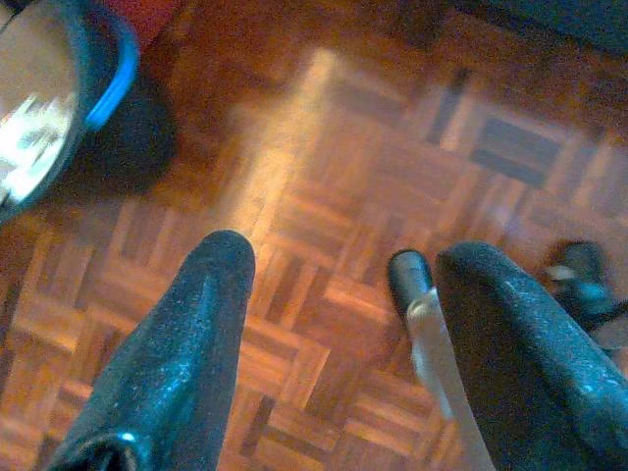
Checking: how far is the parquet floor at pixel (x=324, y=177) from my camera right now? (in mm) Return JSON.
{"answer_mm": 672}

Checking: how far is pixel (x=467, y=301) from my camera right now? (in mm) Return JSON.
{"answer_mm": 87}

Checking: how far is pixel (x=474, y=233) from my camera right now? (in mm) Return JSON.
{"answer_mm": 654}

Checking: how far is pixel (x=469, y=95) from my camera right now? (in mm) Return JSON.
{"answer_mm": 638}

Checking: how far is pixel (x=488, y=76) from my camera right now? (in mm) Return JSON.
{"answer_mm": 631}

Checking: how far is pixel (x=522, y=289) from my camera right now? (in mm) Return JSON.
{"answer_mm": 73}

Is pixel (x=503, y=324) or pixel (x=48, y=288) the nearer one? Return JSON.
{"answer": "pixel (x=503, y=324)"}

